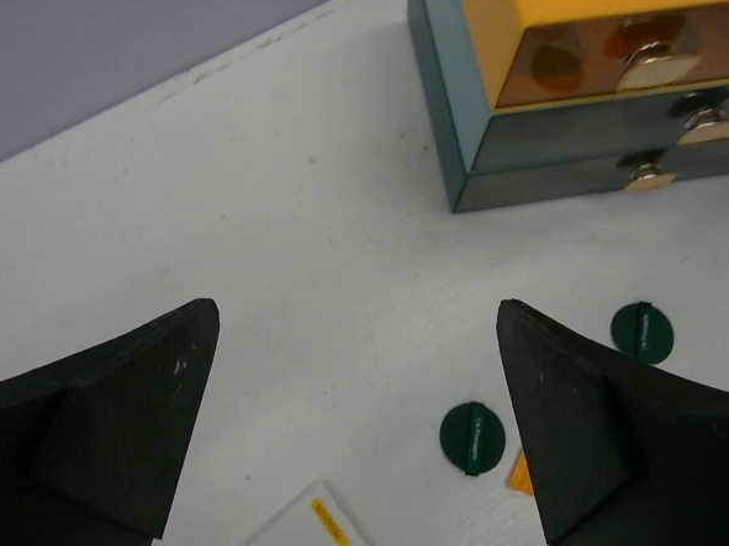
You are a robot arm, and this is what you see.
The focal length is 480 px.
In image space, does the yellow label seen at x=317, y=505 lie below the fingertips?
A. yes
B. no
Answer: A
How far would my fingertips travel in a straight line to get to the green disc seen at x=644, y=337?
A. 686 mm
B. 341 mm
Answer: B
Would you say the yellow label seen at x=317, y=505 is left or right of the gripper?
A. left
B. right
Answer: A
